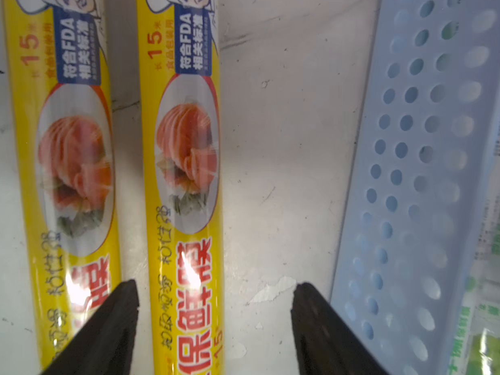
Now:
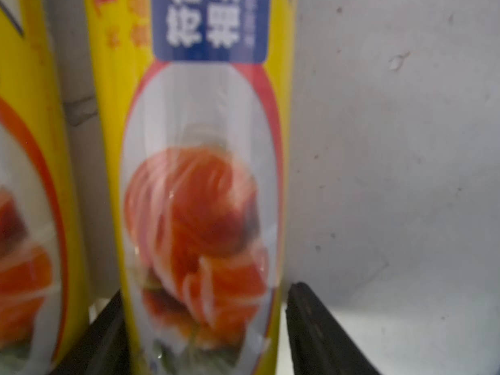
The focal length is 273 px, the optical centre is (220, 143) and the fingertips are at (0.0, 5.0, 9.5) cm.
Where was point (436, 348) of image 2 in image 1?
[305, 237]
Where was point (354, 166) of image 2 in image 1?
[251, 134]
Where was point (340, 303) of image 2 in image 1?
[254, 213]
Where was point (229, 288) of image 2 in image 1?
[202, 163]
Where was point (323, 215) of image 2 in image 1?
[240, 162]
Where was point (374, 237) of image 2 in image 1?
[265, 173]
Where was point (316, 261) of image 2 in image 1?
[240, 189]
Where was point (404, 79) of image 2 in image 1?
[267, 91]
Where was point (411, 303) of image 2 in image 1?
[289, 210]
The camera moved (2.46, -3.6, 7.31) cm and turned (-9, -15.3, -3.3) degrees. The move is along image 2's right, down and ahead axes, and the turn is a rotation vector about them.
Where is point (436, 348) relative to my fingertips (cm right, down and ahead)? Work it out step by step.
Same point in image 1: (305, 237)
Lens distortion: small
Without the rotation = (305, 237) rotated by (9, 15.3, 3.3) degrees = (383, 207)
Disparity in y = 207 − 348 = -141 px
Pixels from centre = 207 − 143 = 64 px
Depth = (focal length × move down − pixels from centre × move ahead) / disparity = (273 × (-3.6) − 64 × 7.31) / (-141) = (-982.8 − 467.84) / (-141) = -1450.64 / (-141) = 10.3 cm
Right of the camera ≈ 8.2 cm
Down from the camera ≈ 7.3 cm
From the fingertips = (right, down, depth) − fingertips = (8.2, 7.3, 10.3) − (0.0, 5.0, 9.5) = (8.2, 2.3, 0.8) cm
Between the fingers? no
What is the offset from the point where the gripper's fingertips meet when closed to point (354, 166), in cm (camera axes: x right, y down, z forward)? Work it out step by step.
Same point in image 1: (251, 134)
Lens distortion: small
Without the rotation = (251, 134) rotated by (9, 15.3, 3.3) degrees = (332, 92)
Disparity in y = 92 − 166 = -74 px
Pixels from centre = 92 − 143 = -51 px
Depth = (focal length × move down − pixels from centre × move ahead) / disparity = (273 × (-3.6) − (-51) × 7.31) / (-74) = (-982.8 − (-372.81)) / (-74) = -609.99 / (-74) = 8.2 cm
Right of the camera = (x − centre x) × depth / focal length = (354 − 220) × 8.2 / 273 = 4.0 cm
Down from the camera = (y − centre y) × depth / focal length = (166 − 143) × 8.2 / 273 = 0.7 cm
From the fingertips = (right, down, depth) − fingertips = (4.0, 0.7, 8.2) − (0.0, 5.0, 9.5) = (4.0, -4.3, -1.3) cm
Between the fingers? no
